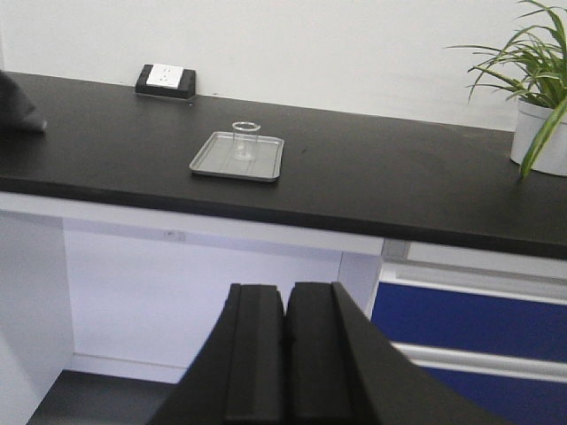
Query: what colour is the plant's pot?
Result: white
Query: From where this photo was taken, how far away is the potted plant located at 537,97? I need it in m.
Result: 0.911m
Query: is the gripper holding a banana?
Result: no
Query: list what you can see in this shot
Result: dark countertop, metal tray, clear glass item, black-and-white box, potted plant, dark grey object at left, cabinets, gripper fingers
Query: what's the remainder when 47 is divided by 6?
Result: The remainder is 5, since 6 times 7 is 42.
